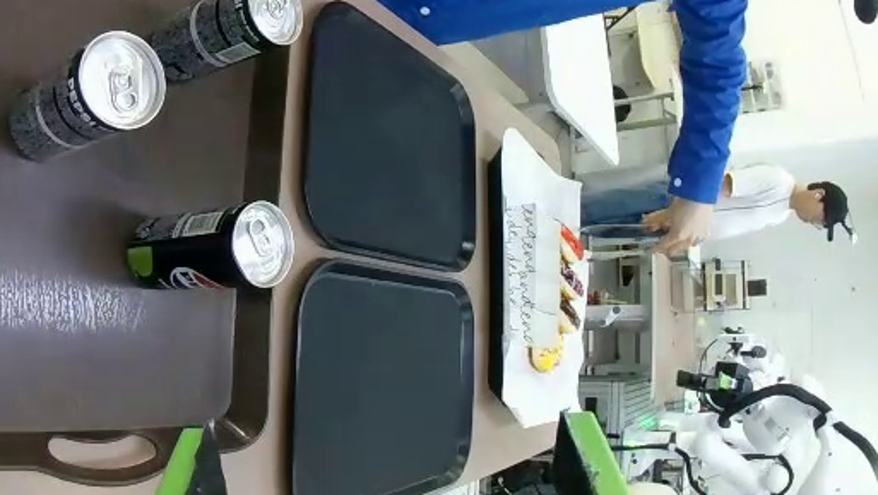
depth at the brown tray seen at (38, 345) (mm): 361
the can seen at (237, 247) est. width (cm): 4.6
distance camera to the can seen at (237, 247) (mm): 347
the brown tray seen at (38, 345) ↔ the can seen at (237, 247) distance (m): 0.154
